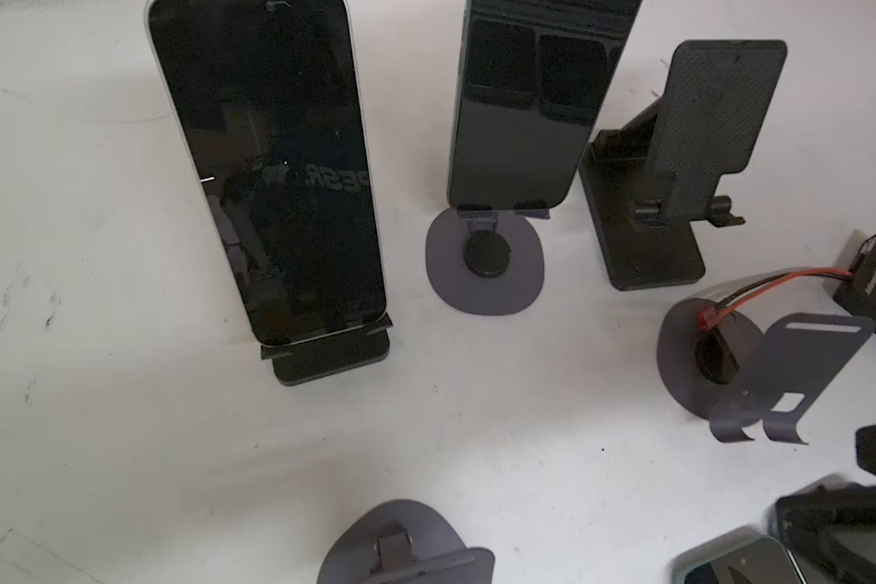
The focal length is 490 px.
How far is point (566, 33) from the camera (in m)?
0.205
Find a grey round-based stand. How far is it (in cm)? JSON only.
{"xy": [483, 261], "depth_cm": 33.2}
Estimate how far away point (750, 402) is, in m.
0.288
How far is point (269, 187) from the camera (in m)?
0.213
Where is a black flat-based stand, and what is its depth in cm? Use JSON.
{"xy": [330, 361], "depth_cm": 29.4}
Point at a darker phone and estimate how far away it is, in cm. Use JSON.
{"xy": [555, 51], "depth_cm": 21.2}
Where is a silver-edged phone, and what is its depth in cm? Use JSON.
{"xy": [273, 158], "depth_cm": 20.7}
